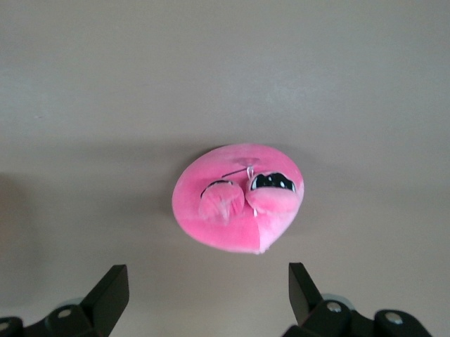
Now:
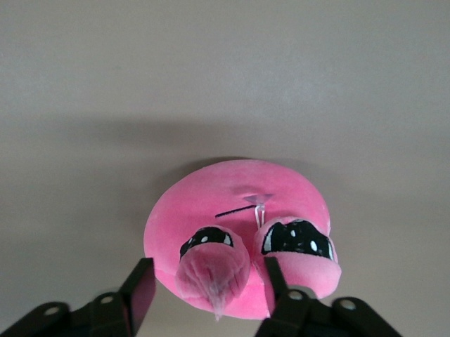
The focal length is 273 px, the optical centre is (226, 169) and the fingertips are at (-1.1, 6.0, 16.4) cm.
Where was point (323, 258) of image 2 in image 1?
[287, 189]
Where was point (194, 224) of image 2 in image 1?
[208, 184]
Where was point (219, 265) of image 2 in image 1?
[224, 192]
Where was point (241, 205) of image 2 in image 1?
[238, 168]
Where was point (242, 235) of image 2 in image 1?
[239, 184]
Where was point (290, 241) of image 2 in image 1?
[267, 182]
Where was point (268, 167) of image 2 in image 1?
[257, 146]
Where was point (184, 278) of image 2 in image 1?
[205, 206]
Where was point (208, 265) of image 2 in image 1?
[219, 193]
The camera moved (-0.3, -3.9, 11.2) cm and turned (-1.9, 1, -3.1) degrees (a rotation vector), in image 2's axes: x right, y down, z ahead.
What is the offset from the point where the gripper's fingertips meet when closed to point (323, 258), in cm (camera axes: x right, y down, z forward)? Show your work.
In image 1: (287, 189)
Lens distortion: small
Corrected for the turn = (287, 189) rotated by (1.9, -1, 3.1) degrees = (281, 183)
Disparity in y = 183 − 258 = -75 px
Pixels from centre = 183 − 169 = 14 px
Depth = (focal length × move down − pixels from centre × move ahead) ÷ disparity = (273 × (-3.9) − 14 × 11.2) ÷ (-75) = (-1064.7 − 156.8) ÷ (-75) = -1221.5 ÷ (-75) = 16.3 cm
Right of the camera = (x − centre x) × depth ÷ focal length = (323 − 226) × 16.3 ÷ 273 = 5.8 cm
Down from the camera = (y − centre y) × depth ÷ focal length = (258 − 169) × 16.3 ÷ 273 = 5.3 cm
From the fingertips = (right, down, depth) − fingertips = (5.8, 5.3, 16.3) − (-1.1, 6.0, 16.4) = (6.9, -0.7, -0.1) cm
Would closing now pinch that exact spot? no
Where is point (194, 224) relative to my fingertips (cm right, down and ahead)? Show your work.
In image 1: (208, 184)
Lens distortion: small
Corrected for the turn = (208, 184) rotated by (1.9, -1, 3.1) degrees = (203, 174)
Disparity in y = 174 − 224 = -50 px
Pixels from centre = 174 − 169 = 5 px
Depth = (focal length × move down − pixels from centre × move ahead) ÷ disparity = (273 × (-3.9) − 5 × 11.2) ÷ (-50) = (-1064.7 − 56) ÷ (-50) = -1120.7 ÷ (-50) = 22.4 cm
Right of the camera = (x − centre x) × depth ÷ focal length = (194 − 226) × 22.4 ÷ 273 = -2.6 cm
Down from the camera = (y − centre y) × depth ÷ focal length = (224 − 169) × 22.4 ÷ 273 = 4.5 cm
From the fingertips = (right, down, depth) − fingertips = (-2.6, 4.5, 22.4) − (-1.1, 6.0, 16.4) = (-1.5, -1.5, 6.0) cm
Would closing now pinch that exact spot? no
